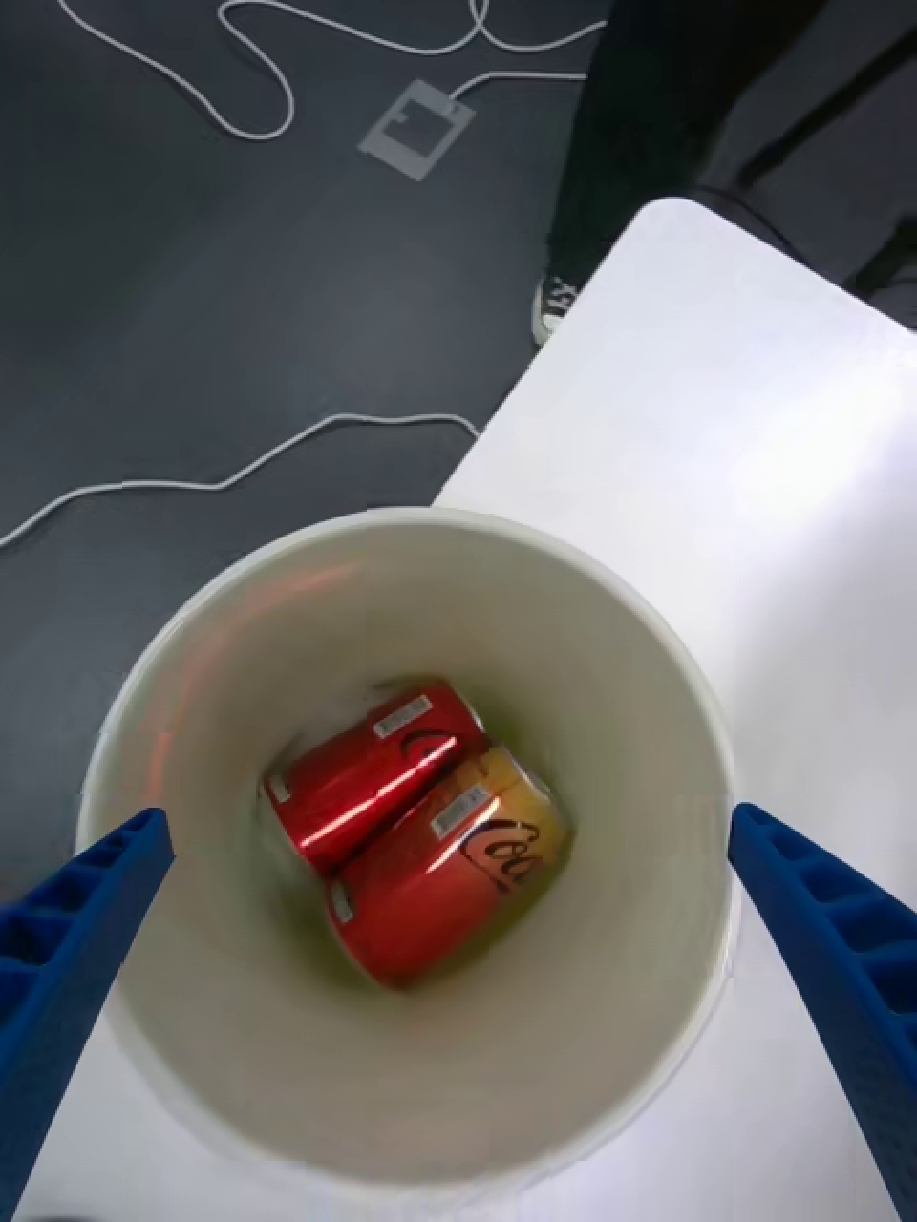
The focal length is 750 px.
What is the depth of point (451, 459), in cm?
142.2
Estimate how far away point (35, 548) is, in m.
1.291
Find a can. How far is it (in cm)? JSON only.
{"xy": [447, 867], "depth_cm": 33.7}
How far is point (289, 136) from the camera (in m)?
1.620
